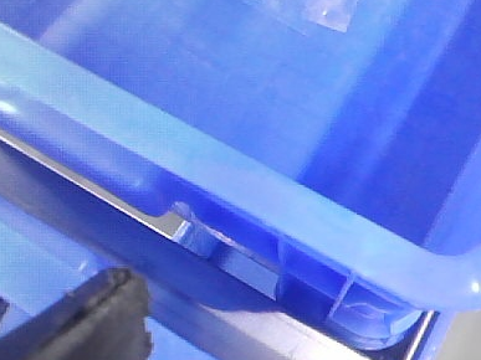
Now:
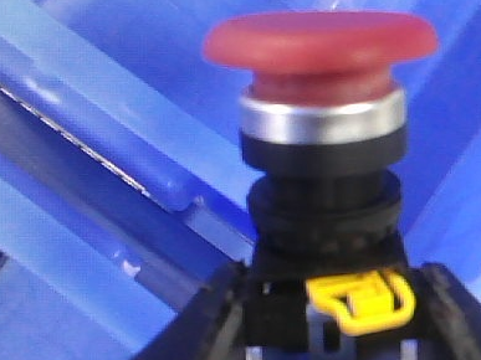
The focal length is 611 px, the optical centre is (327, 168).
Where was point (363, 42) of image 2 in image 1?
moved
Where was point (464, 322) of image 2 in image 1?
on the gripper
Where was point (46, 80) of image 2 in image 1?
[3, 90]
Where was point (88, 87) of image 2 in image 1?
[38, 86]
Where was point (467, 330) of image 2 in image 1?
on the gripper
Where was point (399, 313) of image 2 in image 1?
moved
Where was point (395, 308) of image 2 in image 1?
moved
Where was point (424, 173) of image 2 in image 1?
[438, 169]
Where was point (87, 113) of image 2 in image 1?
[45, 119]
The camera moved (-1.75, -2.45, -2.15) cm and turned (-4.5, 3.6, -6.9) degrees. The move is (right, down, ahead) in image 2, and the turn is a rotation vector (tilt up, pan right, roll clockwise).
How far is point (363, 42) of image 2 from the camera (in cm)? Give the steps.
Same point in image 1: it moved, so can't triangulate
Depth ≈ 9.8 cm
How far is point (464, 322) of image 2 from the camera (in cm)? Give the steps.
Same point in image 1: it moves with the camera, so can't triangulate
Depth ≈ 8.9 cm
